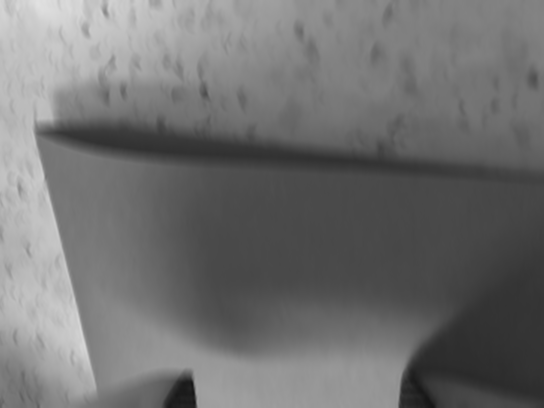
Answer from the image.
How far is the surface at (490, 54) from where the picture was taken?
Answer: About 6.9 cm.
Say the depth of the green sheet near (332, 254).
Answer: About 8.7 cm.
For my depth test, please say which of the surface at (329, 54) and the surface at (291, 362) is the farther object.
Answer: The surface at (291, 362).
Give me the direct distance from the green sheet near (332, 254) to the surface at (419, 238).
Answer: About 1.4 cm.
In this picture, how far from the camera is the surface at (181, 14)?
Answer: About 8.9 cm.
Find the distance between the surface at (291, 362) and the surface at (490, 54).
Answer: About 6.0 cm.
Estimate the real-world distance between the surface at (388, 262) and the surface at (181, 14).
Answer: About 4.9 cm.
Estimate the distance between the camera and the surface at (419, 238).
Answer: About 7.9 cm.
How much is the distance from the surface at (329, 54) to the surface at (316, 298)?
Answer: About 3.7 cm.
